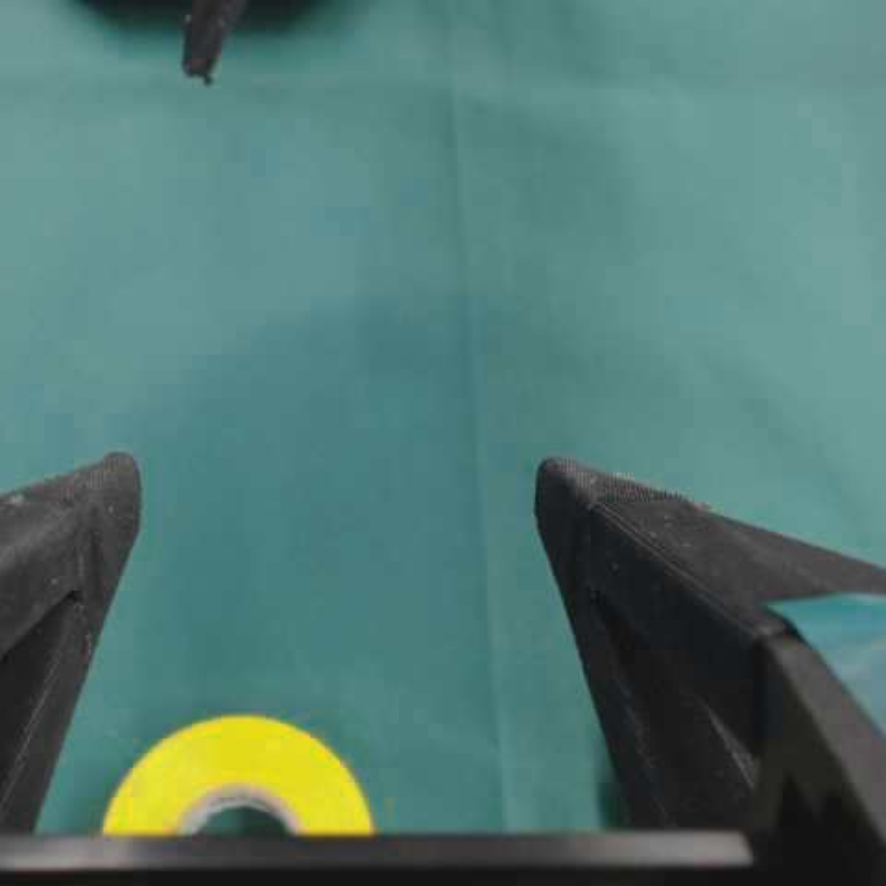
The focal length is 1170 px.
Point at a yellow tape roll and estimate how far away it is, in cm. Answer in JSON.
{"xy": [239, 776], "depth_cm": 33.2}
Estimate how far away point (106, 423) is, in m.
0.40
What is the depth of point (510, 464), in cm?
40.3
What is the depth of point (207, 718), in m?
0.36
